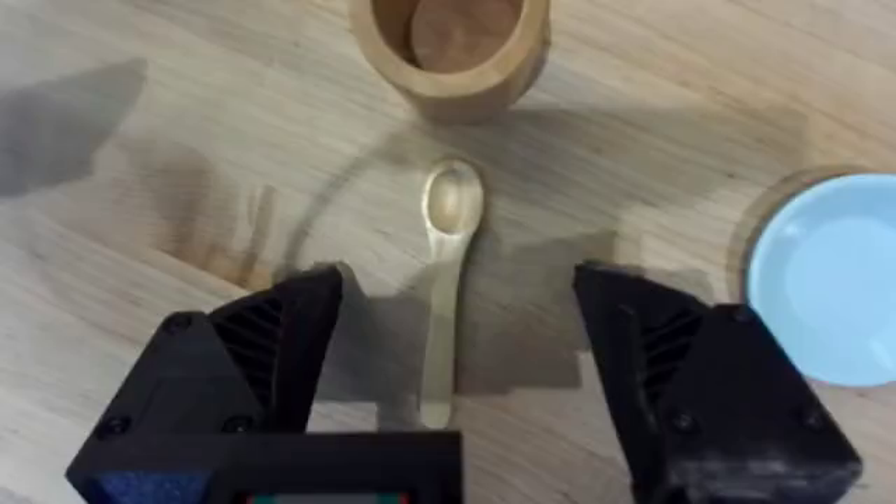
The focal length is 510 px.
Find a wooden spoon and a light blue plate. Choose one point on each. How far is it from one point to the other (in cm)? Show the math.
Wooden spoon: pixel (452, 193), depth ≈ 20.5 cm
Light blue plate: pixel (822, 261), depth ≈ 19.4 cm
Offset in the image plane ≈ 14.3 cm
Depth offset = 20.5 - 19.4 = 1.1 cm
Total distance = √(offset in the image plane² + depth offset²) = √(14.3² + 1.1²) = 14.3 cm
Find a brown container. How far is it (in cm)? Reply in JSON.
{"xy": [455, 49], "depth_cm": 20.1}
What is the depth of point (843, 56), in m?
0.19
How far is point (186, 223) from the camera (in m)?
0.22
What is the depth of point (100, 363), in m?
0.23
